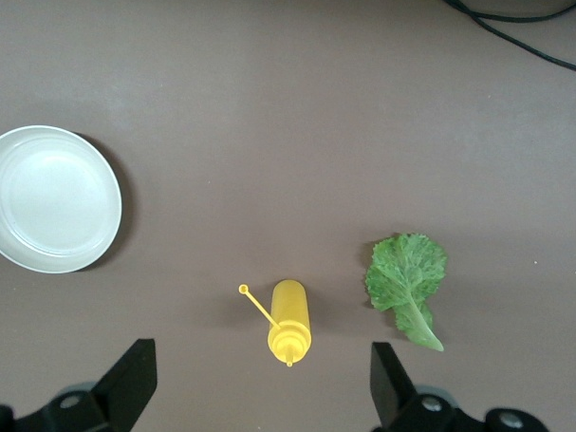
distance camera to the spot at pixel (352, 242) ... 20.6 in
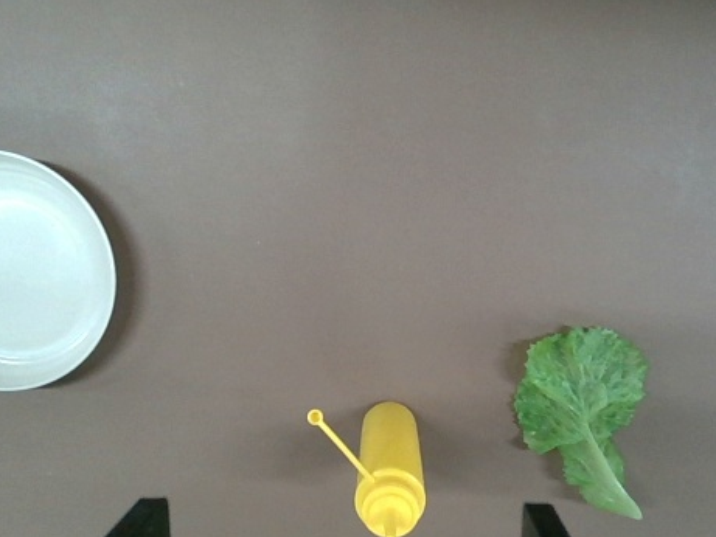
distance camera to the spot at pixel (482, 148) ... 19.6 in
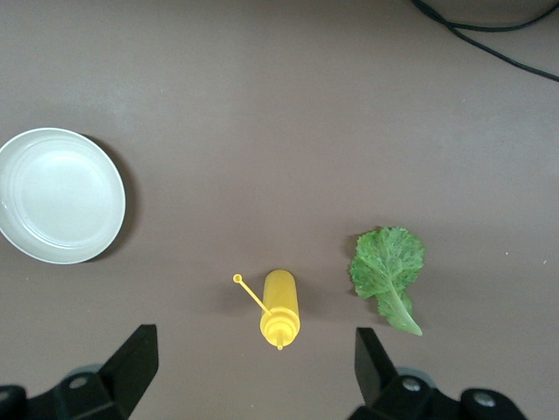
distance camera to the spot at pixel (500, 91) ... 19.3 in
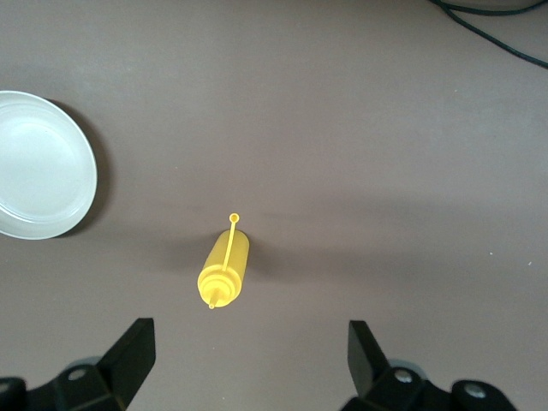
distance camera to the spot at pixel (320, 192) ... 18.8 in
